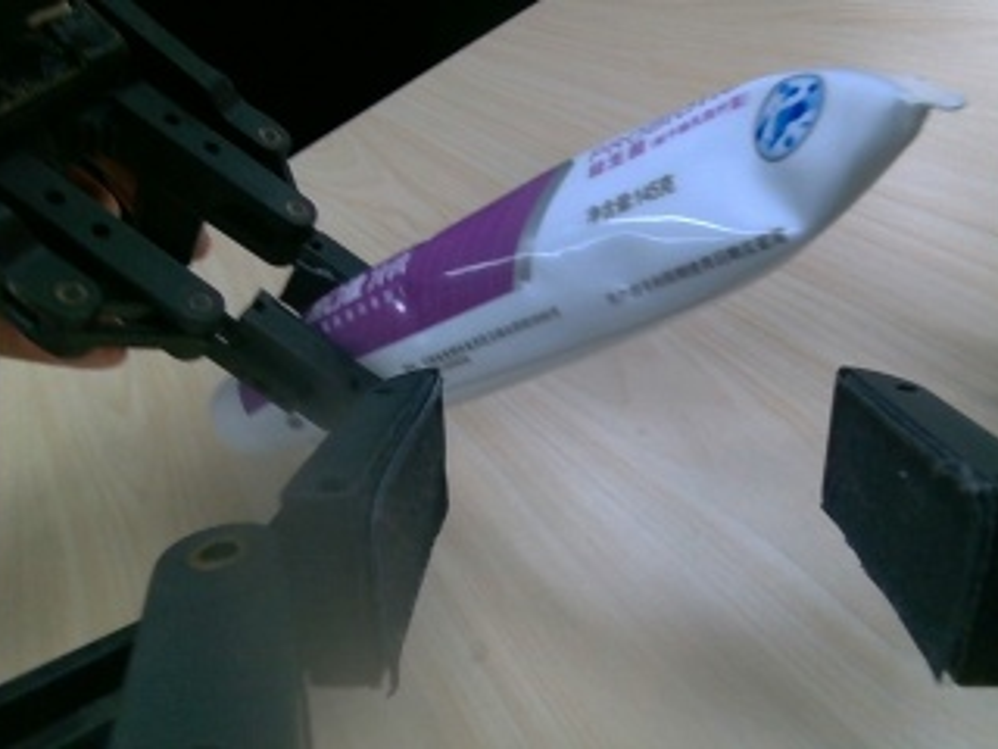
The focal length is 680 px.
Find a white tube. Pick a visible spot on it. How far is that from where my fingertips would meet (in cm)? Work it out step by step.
Where the fingertips would meet: at (629, 413), depth ~ 11.2 cm
White tube: at (690, 204), depth ~ 11.4 cm
Ahead = object depth - fingertip depth = 11.4 - 11.2 = 0.2 cm
Right of the fingertips ~ 1.0 cm
Down from the fingertips ~ -3.5 cm
Distance = sqrt(ahead**2 + right**2 + down**2) = sqrt(0.2**2 + 1.0**2 + (-3.5)**2) = 3.6 cm
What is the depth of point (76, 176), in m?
0.161
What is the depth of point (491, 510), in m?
0.227
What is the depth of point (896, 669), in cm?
15.9
